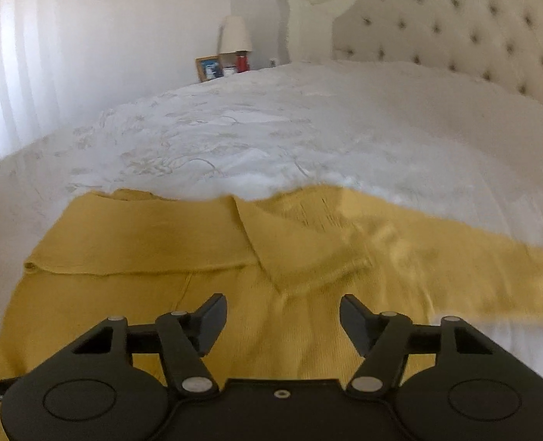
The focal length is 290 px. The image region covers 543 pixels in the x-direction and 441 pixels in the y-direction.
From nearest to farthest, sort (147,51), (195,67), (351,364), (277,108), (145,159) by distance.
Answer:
(351,364) → (145,159) → (277,108) → (147,51) → (195,67)

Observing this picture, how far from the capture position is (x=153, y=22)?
3.799 ft

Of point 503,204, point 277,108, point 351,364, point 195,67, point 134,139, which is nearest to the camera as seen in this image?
point 351,364

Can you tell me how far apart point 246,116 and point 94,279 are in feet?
1.502

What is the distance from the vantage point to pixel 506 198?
31.1 cm

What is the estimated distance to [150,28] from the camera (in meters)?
1.164

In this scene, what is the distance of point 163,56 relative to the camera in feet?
4.287

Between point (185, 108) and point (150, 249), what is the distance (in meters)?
0.520

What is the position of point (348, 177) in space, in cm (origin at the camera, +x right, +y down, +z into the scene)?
(9.7, -5.5, 35.4)

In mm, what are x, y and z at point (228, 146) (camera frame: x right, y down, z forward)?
(-69, -119, 445)

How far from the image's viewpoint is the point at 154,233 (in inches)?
10.67

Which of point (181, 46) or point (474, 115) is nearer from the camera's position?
point (474, 115)

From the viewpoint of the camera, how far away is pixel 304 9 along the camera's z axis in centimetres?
112.3

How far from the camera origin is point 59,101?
99.5 centimetres

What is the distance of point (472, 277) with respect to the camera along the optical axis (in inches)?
8.14

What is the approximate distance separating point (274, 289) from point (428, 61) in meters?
1.142

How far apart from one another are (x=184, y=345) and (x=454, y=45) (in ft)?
4.025

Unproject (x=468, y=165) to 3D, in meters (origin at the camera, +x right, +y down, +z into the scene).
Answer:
(0.329, -0.099, 0.393)

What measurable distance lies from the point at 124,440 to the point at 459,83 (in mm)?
1064

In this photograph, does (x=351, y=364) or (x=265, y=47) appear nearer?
(x=351, y=364)

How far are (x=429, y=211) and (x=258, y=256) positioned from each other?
0.672 ft

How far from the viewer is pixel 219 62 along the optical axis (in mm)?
1448

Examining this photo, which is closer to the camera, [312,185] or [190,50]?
[312,185]
